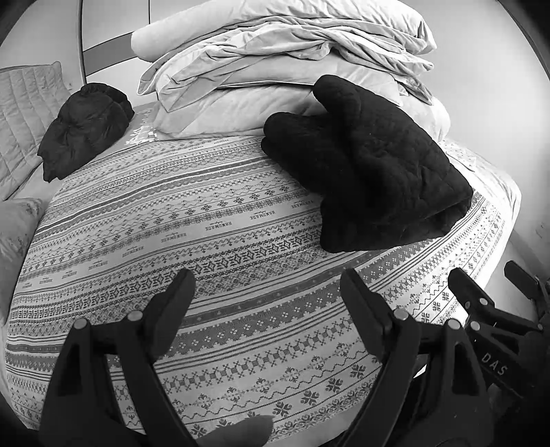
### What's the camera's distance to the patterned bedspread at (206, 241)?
Relative to the camera, the patterned bedspread at (206, 241) sits at a depth of 27.2 cm.

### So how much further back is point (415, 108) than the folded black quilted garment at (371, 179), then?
How much farther point (415, 108) is than the folded black quilted garment at (371, 179) from the camera: 21.8 cm.

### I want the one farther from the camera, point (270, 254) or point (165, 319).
Comparing how far point (270, 254) and point (165, 319) are from the camera, the farther is point (270, 254).

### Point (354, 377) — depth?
Point (354, 377) appears at a camera distance of 15.1 cm.

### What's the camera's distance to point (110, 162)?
Seen from the camera, point (110, 162) lies at a depth of 47.7 cm.

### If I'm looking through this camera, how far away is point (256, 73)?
The image puts point (256, 73) at a depth of 41.5 cm.

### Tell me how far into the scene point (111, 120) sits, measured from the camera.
The distance from the camera to point (111, 120) is 53.3 cm.

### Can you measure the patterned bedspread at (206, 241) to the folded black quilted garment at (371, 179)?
The direct distance between the patterned bedspread at (206, 241) and the folded black quilted garment at (371, 179) works out to 21.6 cm.

